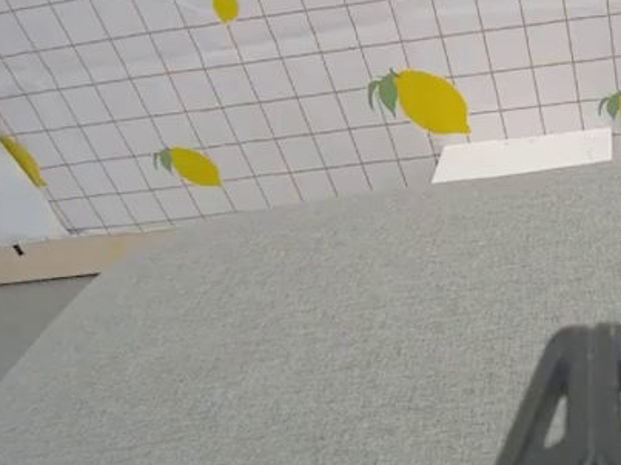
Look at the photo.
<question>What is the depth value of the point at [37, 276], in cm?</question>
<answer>Around 136.2 centimeters.</answer>
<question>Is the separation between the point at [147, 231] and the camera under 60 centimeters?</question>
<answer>no</answer>
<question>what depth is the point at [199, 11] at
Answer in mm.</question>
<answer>Looks like 999 millimeters.</answer>
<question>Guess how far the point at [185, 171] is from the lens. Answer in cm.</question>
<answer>The point at [185, 171] sits about 114.9 centimeters away.</answer>
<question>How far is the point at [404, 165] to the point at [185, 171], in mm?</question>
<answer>roughly 305 millimeters</answer>
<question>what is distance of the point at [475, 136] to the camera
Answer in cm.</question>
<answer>I'd say 97.8 centimeters.</answer>
